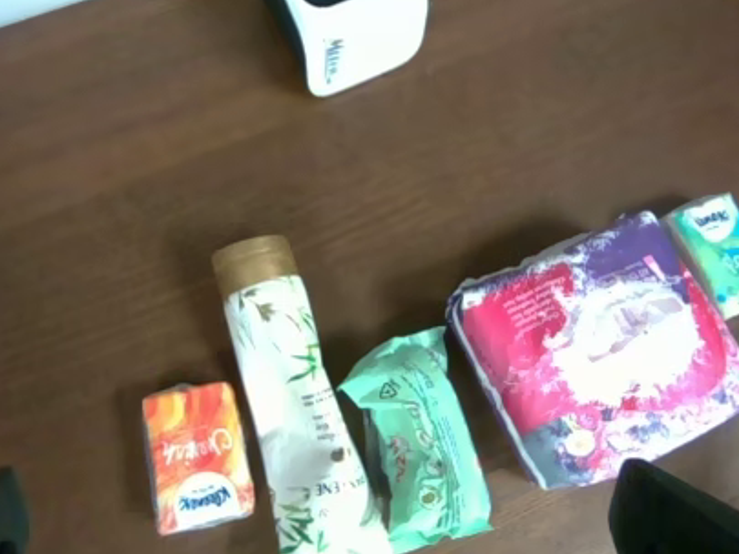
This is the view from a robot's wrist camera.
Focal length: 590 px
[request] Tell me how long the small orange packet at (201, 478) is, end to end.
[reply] about 7.7 centimetres
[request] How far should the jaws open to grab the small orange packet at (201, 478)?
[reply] about 5.2 centimetres
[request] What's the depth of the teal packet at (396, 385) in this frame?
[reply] about 31.8 centimetres
